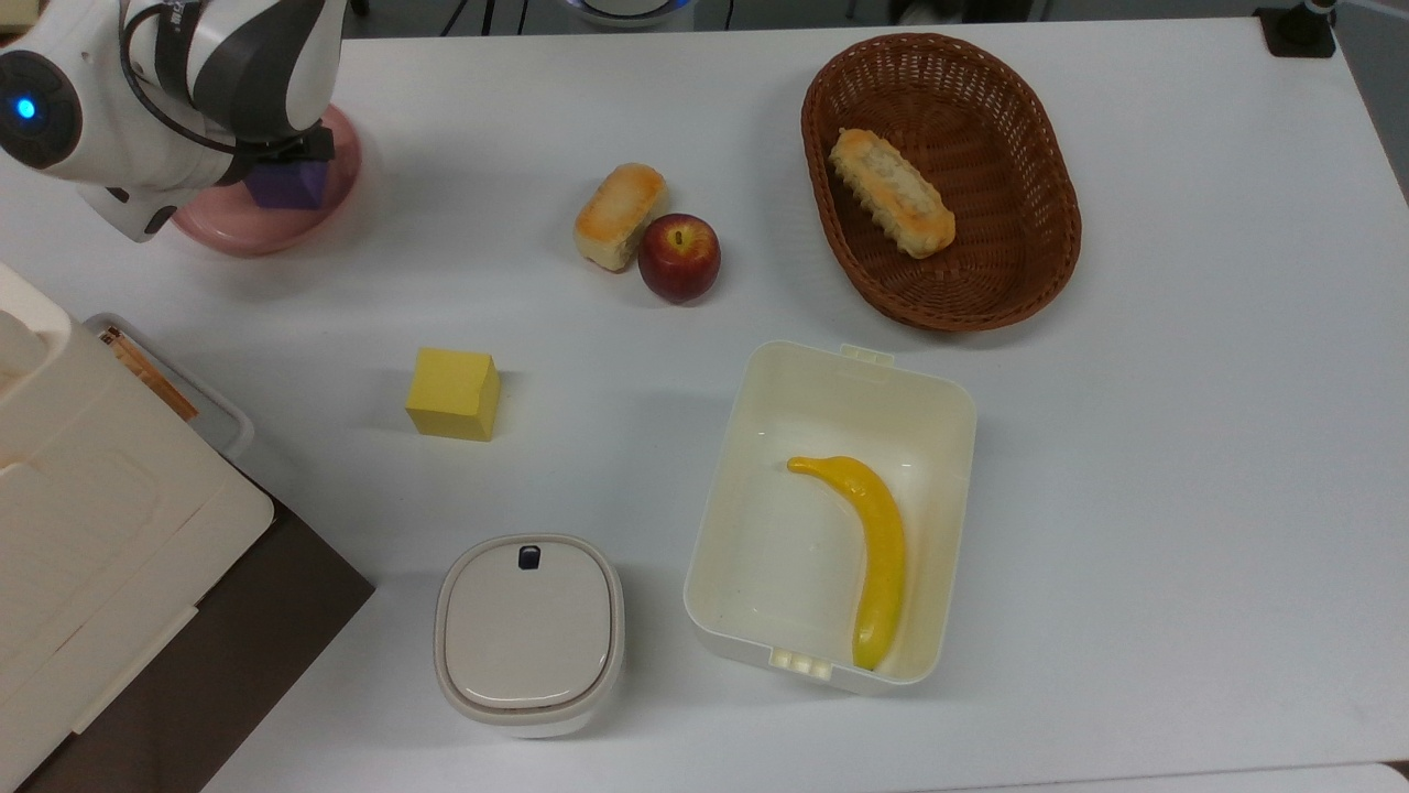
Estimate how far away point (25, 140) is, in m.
0.610
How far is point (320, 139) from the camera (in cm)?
87.0
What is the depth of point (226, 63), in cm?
62.5
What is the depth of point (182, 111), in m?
0.710
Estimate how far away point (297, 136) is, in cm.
84.4
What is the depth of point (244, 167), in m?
0.817
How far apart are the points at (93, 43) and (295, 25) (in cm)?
12.1
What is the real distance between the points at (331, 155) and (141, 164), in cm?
23.4
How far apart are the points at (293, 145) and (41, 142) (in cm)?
25.4
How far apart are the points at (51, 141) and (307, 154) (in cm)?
25.6
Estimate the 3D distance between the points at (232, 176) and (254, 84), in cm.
20.6
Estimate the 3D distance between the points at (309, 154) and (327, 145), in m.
0.043
